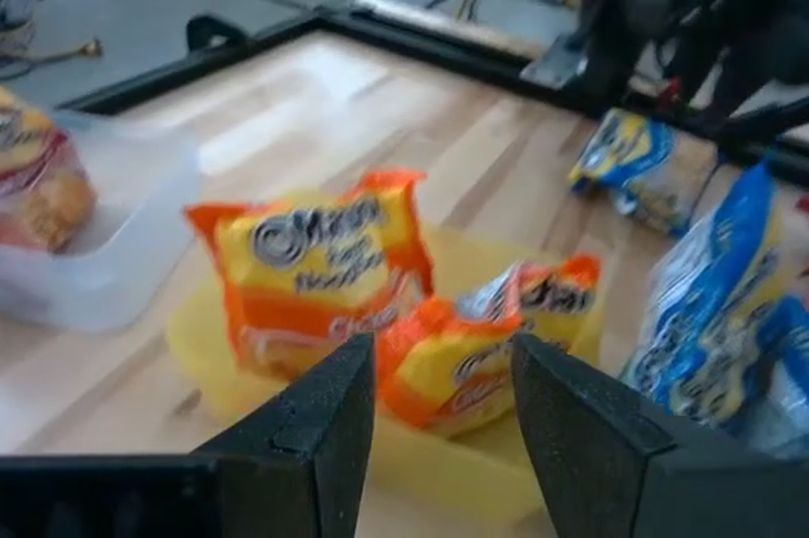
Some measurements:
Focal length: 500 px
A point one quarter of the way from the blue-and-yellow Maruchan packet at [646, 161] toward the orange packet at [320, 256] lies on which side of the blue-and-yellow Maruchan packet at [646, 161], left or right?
left
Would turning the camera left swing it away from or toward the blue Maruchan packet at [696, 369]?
away from
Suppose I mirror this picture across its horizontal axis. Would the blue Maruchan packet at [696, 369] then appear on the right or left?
right
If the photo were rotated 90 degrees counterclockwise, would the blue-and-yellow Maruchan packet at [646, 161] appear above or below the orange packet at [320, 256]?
above
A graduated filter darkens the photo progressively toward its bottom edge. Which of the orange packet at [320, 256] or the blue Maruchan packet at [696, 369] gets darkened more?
the blue Maruchan packet
